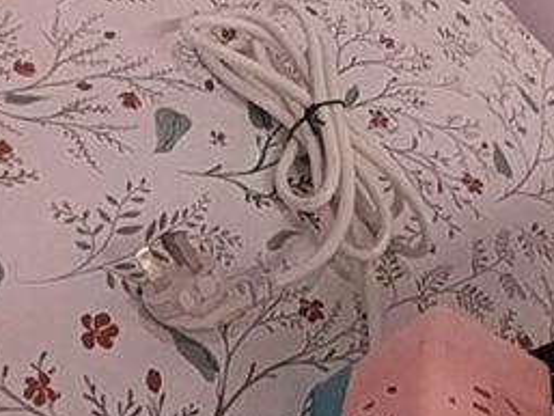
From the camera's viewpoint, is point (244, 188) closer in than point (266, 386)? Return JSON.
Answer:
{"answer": false}
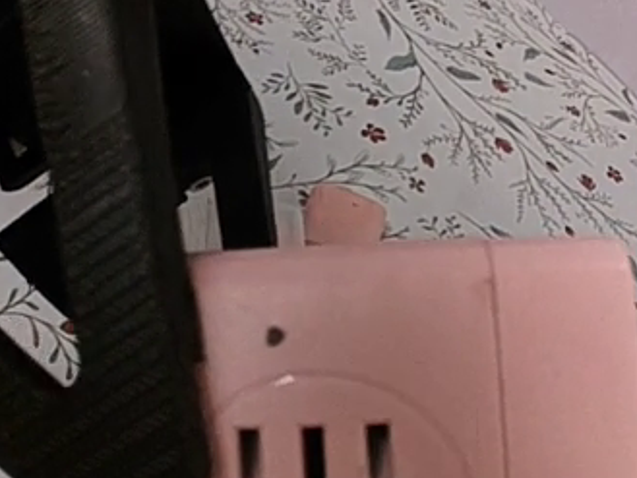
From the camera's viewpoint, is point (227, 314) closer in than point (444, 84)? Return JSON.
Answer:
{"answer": true}
